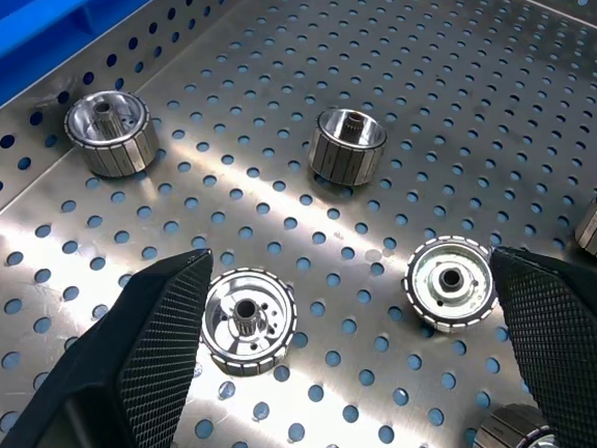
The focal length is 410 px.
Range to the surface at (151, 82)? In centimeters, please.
Its depth is about 24.2 centimeters.

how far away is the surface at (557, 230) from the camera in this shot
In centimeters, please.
Around 22.5 centimeters.

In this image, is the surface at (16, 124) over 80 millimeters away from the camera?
Yes

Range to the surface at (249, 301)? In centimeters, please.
Close to 15.7 centimeters.

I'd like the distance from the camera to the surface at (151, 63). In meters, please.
Estimated at 0.237 meters.

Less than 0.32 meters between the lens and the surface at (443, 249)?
Yes

